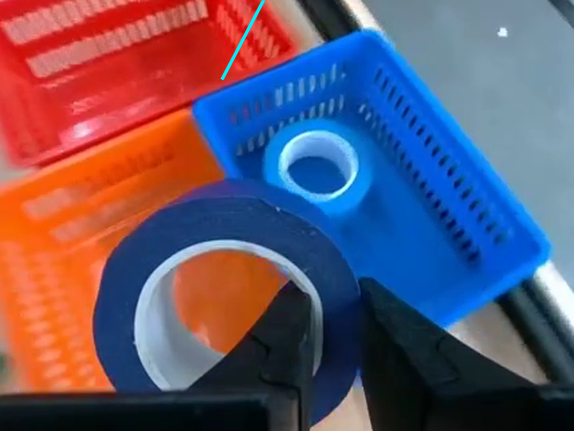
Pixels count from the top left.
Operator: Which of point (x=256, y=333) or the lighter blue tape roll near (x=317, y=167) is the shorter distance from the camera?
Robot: point (x=256, y=333)
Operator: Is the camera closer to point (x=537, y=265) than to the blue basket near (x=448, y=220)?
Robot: Yes.
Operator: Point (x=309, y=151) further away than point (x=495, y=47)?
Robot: No.
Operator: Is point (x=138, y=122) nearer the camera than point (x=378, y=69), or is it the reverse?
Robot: point (x=138, y=122)
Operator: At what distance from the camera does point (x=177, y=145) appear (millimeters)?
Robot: 226
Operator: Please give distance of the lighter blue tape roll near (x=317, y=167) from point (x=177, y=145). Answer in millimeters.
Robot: 85
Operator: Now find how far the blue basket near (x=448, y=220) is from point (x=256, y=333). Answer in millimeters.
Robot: 195
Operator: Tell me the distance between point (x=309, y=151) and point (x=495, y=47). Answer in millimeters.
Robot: 1413
